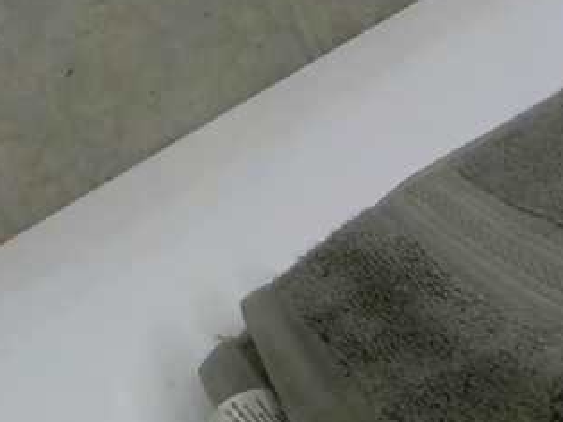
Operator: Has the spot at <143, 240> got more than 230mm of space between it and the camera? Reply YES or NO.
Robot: YES
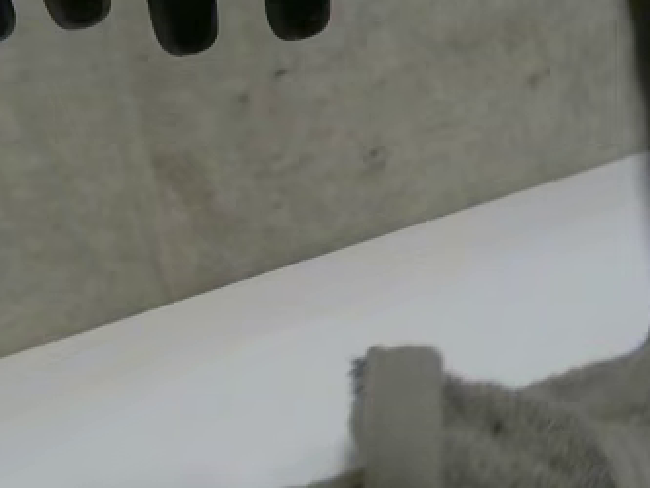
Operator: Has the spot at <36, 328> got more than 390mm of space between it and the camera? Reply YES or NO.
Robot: YES
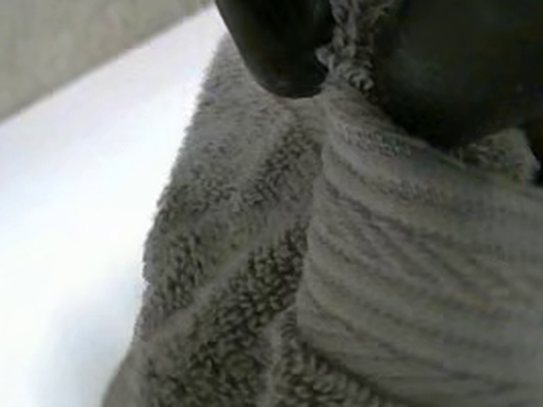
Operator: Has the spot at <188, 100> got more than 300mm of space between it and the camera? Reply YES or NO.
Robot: YES
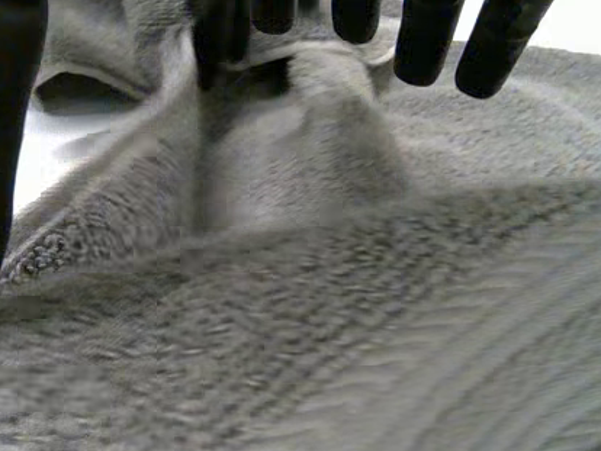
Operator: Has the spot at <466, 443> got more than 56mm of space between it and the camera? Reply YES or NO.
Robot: YES
